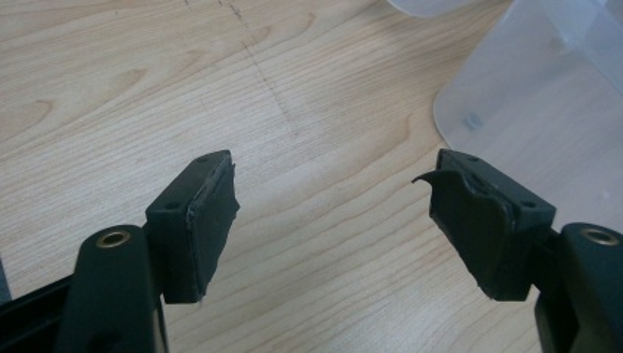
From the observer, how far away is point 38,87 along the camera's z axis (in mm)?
175

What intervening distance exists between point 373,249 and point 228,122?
0.107 meters

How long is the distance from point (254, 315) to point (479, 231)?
0.111 m

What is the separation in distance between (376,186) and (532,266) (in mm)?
110

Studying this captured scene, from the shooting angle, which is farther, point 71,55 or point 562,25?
point 71,55

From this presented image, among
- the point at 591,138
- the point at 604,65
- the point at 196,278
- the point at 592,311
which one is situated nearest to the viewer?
the point at 592,311

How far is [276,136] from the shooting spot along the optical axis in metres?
0.184

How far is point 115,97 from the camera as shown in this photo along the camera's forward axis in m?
0.179

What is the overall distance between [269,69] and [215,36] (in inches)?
1.66

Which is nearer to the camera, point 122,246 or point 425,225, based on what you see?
point 122,246

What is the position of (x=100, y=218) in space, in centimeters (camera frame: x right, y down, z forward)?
(-10.4, 2.1, 15.6)

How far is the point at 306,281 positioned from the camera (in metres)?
0.159

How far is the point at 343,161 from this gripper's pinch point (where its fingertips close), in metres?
0.074

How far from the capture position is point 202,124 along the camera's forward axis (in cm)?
18.0

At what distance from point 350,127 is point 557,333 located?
14.5cm

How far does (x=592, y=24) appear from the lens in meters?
0.106

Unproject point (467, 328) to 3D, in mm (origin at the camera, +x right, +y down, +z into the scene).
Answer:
(80, 78, 162)

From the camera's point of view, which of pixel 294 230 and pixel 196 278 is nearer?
pixel 196 278

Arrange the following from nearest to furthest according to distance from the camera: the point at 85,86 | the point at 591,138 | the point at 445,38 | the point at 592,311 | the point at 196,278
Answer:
the point at 592,311 < the point at 196,278 < the point at 591,138 < the point at 85,86 < the point at 445,38

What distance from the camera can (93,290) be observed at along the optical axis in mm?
56

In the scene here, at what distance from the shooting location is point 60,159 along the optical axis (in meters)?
0.163

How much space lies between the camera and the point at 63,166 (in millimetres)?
162

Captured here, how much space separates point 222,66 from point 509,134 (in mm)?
171

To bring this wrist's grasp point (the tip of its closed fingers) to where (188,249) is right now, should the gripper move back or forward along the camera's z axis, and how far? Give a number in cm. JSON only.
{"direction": "back", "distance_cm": 3.8}

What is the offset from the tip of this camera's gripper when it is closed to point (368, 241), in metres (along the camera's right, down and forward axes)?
(0.020, 0.033, 0.059)

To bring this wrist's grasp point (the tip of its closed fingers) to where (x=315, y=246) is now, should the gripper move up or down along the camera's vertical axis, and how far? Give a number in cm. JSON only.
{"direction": "down", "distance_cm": 3.4}

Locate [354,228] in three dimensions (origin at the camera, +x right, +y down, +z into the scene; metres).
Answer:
(0.023, 0.028, 0.172)
